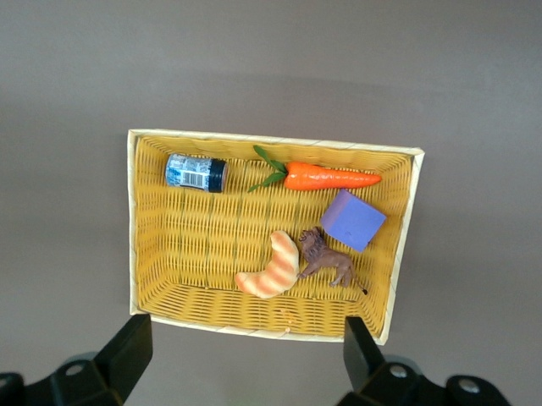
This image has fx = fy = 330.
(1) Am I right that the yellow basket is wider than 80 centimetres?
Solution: Nope.
